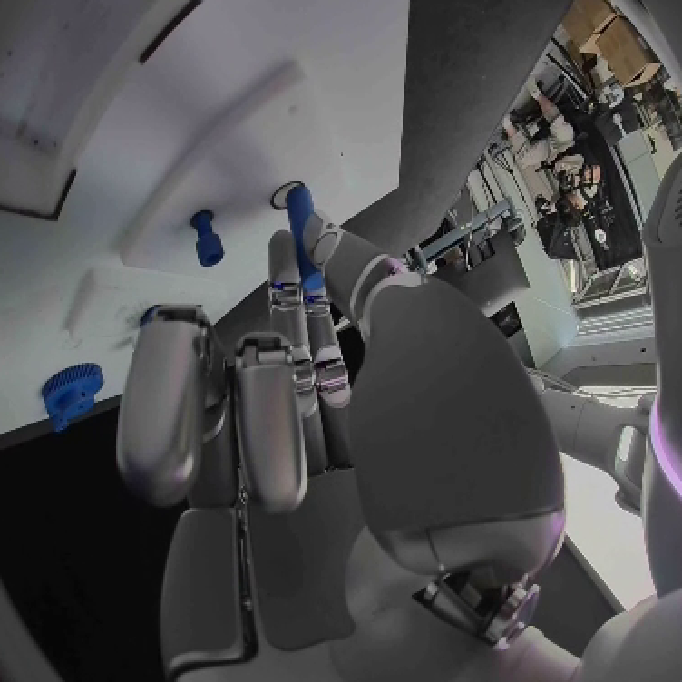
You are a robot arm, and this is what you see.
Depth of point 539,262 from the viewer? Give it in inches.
93.3 inches
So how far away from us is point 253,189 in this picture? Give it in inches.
4.5 inches
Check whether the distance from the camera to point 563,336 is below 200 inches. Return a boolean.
True
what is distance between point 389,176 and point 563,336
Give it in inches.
148.1 inches
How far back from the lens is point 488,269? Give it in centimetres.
121.1 centimetres
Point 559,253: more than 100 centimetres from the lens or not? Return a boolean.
True
